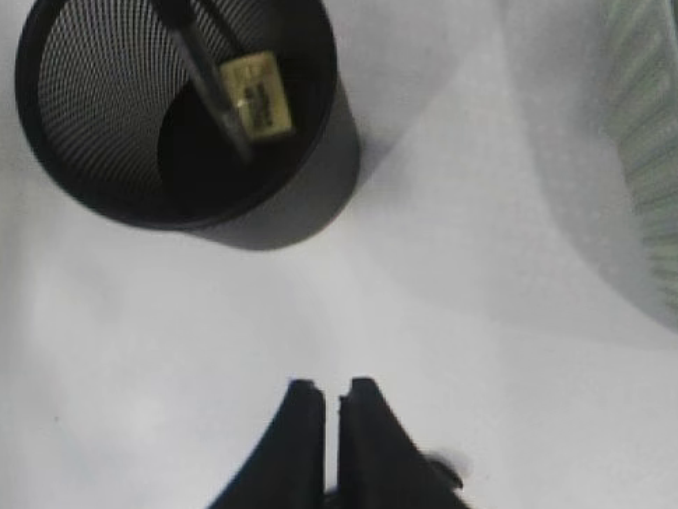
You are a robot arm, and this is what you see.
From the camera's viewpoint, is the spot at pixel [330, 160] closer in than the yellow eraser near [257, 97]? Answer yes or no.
yes

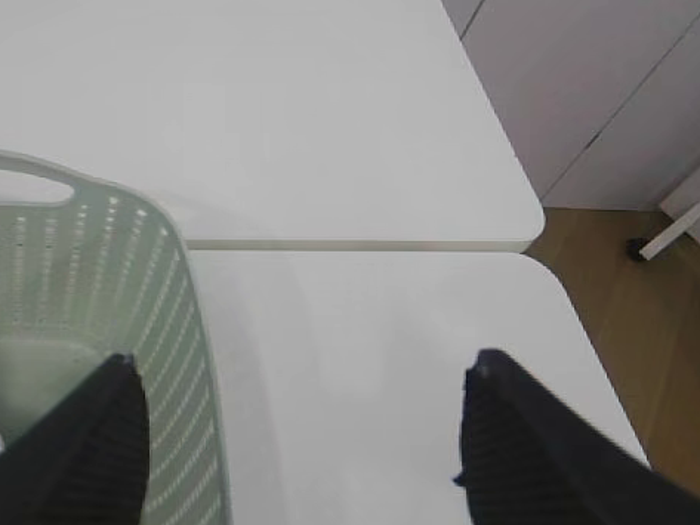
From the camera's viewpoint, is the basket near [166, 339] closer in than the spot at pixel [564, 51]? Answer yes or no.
yes

